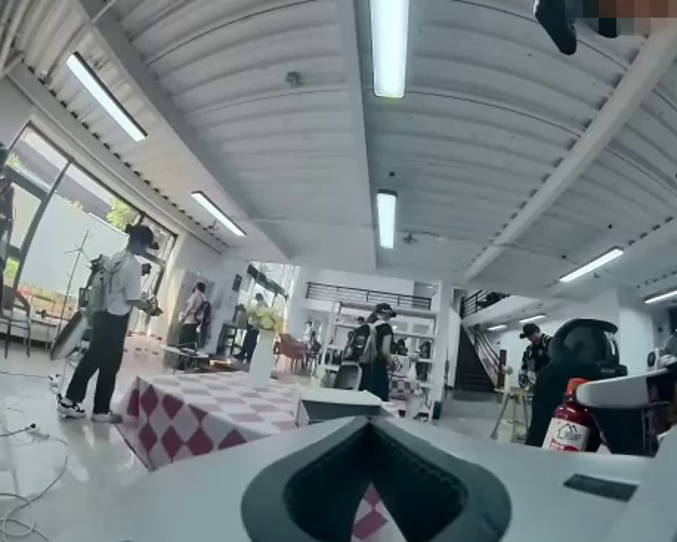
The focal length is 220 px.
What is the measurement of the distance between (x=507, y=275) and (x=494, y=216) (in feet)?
6.799

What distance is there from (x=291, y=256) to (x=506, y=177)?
4151 millimetres

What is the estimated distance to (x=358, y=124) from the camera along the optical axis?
1.718 metres

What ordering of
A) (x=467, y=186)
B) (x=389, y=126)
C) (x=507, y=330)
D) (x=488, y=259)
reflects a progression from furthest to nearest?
(x=507, y=330), (x=488, y=259), (x=467, y=186), (x=389, y=126)

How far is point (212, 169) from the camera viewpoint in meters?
2.718

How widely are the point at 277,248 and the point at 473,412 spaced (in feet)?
17.354

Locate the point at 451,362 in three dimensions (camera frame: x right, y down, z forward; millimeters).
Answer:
(2426, 1974, 4163)

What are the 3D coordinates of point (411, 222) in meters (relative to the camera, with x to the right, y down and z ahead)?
(1.082, -0.756, 3.238)

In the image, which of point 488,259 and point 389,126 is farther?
point 488,259

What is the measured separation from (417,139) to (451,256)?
8.235 feet

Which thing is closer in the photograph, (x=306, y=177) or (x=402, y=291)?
(x=306, y=177)

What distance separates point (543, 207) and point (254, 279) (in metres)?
5.311

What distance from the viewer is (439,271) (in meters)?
4.325

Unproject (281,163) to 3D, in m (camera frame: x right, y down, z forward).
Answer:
(-0.713, -1.322, 2.666)

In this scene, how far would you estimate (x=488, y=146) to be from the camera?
172.9 centimetres

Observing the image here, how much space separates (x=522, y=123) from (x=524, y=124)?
0.082ft

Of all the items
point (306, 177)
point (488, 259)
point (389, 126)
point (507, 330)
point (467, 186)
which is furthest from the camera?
point (507, 330)

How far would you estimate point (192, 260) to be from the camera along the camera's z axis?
465.1 centimetres

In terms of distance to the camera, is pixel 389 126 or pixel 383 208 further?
pixel 383 208

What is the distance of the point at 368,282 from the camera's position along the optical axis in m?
5.079

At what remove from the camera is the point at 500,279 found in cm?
401.3

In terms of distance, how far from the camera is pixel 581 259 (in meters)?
2.533

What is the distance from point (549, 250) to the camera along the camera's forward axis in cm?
270.3
